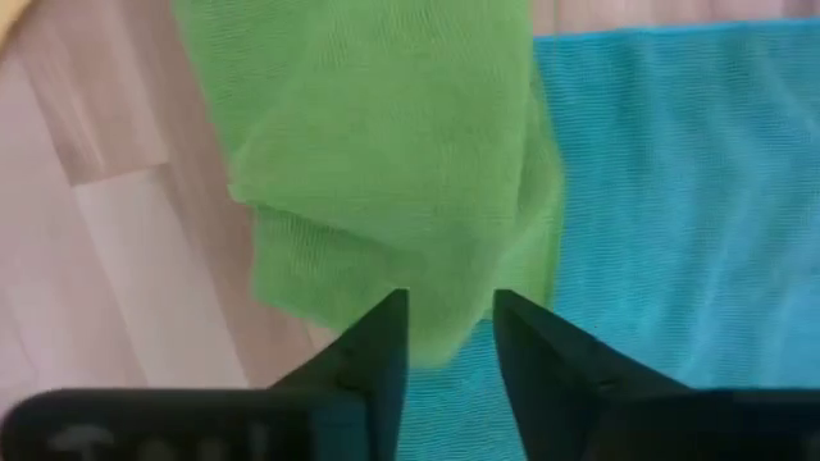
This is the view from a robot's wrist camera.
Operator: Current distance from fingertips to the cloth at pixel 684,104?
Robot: Estimated at 18.0cm.
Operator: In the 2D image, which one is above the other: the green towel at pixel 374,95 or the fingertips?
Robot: The green towel at pixel 374,95 appears above the fingertips in the 2D image.
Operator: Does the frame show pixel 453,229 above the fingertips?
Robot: Yes.
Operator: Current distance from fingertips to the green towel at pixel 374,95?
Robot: Estimated at 9.9cm.
